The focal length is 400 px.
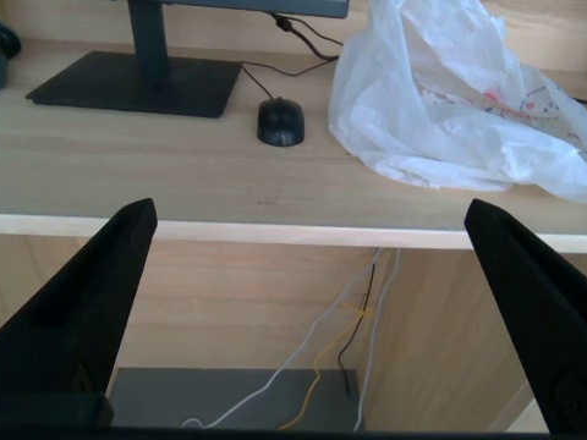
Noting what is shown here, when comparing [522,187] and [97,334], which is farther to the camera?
[522,187]

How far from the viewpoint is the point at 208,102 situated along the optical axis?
47.8cm

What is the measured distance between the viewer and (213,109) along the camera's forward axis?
1.514 ft

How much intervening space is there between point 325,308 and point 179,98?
2.364 ft

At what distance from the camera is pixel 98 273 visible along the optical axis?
93 mm

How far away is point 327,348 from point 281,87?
808mm

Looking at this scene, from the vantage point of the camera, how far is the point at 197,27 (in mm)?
661

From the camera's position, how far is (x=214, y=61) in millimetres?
584

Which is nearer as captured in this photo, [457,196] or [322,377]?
[457,196]

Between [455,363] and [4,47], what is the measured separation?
2.676ft

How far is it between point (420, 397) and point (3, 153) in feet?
2.570

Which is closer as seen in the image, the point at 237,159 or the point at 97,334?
the point at 97,334

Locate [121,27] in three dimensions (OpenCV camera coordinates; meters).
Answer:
(-0.279, -0.312, 0.646)

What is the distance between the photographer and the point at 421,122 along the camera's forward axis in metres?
0.366

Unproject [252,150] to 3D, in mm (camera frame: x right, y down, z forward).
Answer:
(-41, -69, 402)

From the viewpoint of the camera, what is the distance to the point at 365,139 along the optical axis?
39.9cm

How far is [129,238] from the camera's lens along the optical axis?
0.344 ft

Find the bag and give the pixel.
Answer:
(468, 99)
